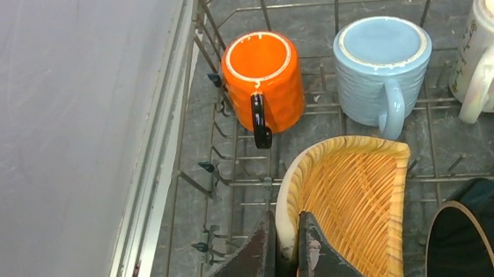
**Question:** For a two-finger grasp, how wide is the orange mug in cm?
**Answer:** I'd put it at 7.9 centimetres.

**Question:** How long is the orange mug from one end to the other in cm?
**Answer:** It's about 11.3 centimetres long.

**Question:** ok so the orange mug and the woven tan plate, which one is further away from the camera in this shot
**Answer:** Probably the orange mug.

**Question:** How much distance lies between the orange mug at pixel (261, 66) and the woven tan plate at pixel (343, 182), point to point in cm?
**Answer:** Just about 20.7 centimetres.

